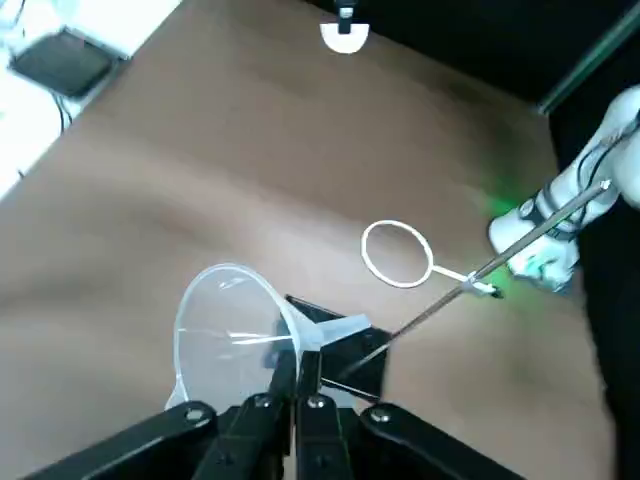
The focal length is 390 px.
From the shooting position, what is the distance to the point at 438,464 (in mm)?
83

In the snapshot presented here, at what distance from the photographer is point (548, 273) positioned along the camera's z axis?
872mm

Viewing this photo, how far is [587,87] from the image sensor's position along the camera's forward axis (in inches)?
45.77

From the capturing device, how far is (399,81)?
1.16 metres

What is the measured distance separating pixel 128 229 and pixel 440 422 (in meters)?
0.65

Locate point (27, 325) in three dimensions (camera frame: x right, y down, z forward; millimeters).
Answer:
(-442, 120, 578)

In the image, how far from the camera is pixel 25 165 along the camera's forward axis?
2.322ft

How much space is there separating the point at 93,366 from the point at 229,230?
318 mm

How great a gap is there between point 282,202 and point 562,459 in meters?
0.71

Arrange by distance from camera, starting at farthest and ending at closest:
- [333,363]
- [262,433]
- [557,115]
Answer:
[557,115], [333,363], [262,433]

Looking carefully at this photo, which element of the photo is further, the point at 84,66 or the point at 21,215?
the point at 84,66

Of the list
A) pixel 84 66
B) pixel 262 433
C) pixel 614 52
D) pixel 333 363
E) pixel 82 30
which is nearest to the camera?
pixel 262 433

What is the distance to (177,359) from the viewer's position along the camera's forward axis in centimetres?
20.6

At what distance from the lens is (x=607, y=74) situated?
1102 mm

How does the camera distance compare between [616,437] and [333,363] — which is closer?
[333,363]

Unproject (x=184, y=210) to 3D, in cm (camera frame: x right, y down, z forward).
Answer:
(-26.4, -6.8, 74.7)

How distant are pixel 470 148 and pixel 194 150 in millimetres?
735

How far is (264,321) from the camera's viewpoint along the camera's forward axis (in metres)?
0.21

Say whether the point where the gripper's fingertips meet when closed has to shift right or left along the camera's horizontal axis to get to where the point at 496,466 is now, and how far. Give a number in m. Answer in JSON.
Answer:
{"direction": "right", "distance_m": 0.046}

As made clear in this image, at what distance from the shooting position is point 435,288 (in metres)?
0.80

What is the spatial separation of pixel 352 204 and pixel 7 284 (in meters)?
0.64

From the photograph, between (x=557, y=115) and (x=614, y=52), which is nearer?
(x=614, y=52)

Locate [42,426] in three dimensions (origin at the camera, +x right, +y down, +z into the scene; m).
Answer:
(-0.378, 0.245, 0.520)

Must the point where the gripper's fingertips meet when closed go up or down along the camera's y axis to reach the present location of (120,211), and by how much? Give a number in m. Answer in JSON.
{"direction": "up", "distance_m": 0.114}

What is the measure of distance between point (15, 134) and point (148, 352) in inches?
19.76

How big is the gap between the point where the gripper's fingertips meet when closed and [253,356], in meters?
0.07

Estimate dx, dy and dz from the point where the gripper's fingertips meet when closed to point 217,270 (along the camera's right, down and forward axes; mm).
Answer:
(-49, -37, 56)
